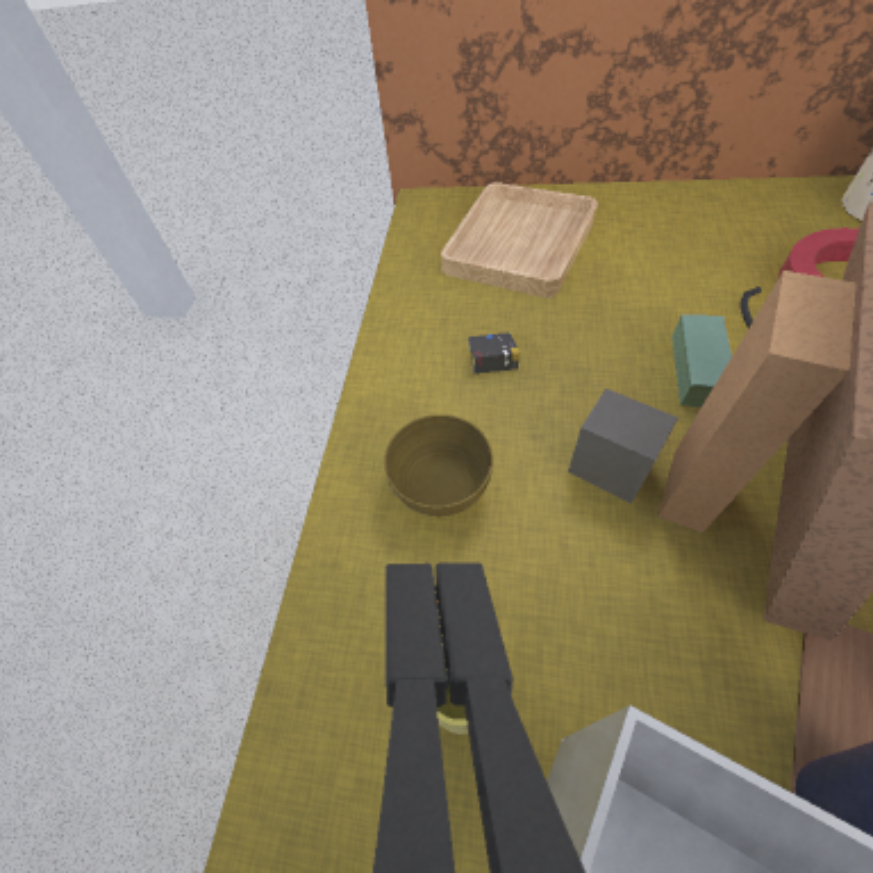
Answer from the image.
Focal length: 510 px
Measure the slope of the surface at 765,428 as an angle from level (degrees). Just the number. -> 90
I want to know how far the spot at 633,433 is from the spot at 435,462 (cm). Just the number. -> 16
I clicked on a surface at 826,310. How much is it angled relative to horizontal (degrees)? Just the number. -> 0
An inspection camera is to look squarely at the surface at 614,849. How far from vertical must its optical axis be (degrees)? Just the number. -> 0
